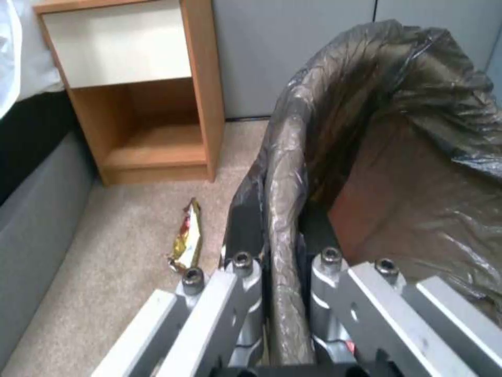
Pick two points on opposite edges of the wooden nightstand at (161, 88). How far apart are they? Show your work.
Real span ≈ 47.2 cm
Edge pixels: (68, 92), (220, 87)
Span in pixels = √((220 − 68)² + (92 − 87)²) = 152 px
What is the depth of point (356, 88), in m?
0.167
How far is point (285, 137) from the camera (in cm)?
13.0
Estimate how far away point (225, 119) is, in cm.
115.3
